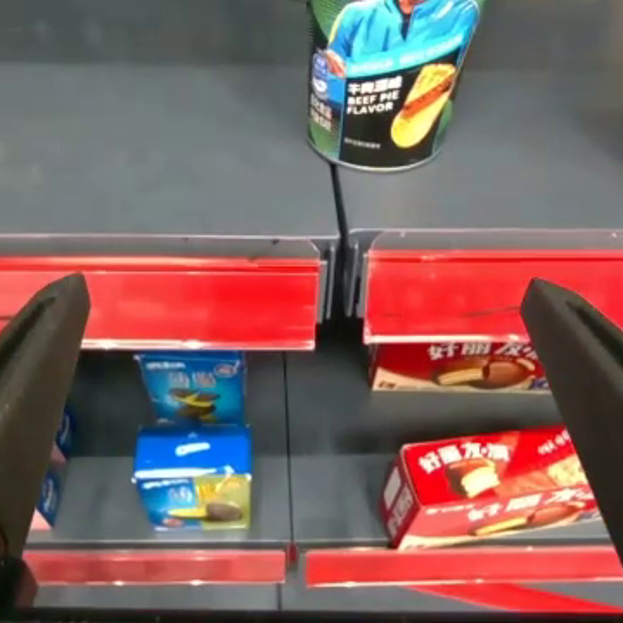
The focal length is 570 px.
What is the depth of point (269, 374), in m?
0.675
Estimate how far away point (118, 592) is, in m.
0.576
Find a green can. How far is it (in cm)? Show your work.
Pixel: (391, 78)
Endpoints: (310, 85), (456, 85)
Size in pixels = 456 − 310 = 146 px
True size ≈ 6.2 cm
Distance from the camera = focal length × true size ÷ size in pixels = 570 × 6.2 ÷ 146 = 24.2 cm
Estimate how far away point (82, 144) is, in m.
0.275
